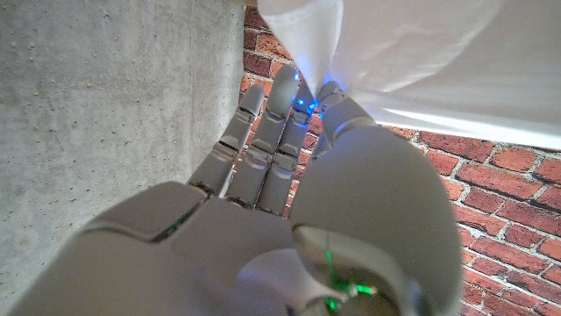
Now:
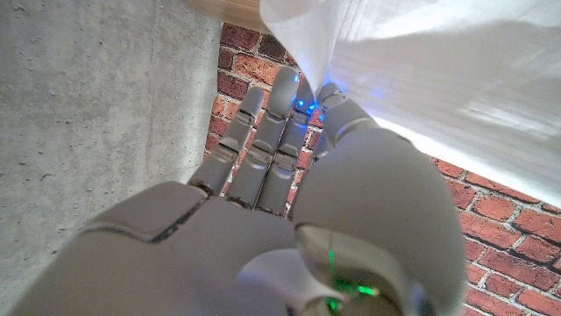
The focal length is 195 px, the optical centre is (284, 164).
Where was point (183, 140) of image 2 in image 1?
[217, 118]
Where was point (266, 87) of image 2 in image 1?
[286, 61]
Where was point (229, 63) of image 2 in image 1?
[253, 43]
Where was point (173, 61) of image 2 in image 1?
[206, 46]
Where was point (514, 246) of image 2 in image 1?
[535, 196]
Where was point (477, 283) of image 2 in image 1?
[496, 235]
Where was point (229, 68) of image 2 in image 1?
[253, 48]
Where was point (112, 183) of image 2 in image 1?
[168, 152]
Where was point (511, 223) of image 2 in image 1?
[532, 173]
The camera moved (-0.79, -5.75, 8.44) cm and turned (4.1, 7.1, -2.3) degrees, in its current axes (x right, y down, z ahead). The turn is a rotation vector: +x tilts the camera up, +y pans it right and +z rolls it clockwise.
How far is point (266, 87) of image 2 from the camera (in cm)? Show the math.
In image 1: (286, 61)
Lens distortion: small, but non-square pixels can throw off triangulation
Depth by eye ≈ 61.9 cm
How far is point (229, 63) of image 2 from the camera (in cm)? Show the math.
In image 1: (253, 43)
Lens distortion: small, but non-square pixels can throw off triangulation
Depth by eye ≈ 63.0 cm
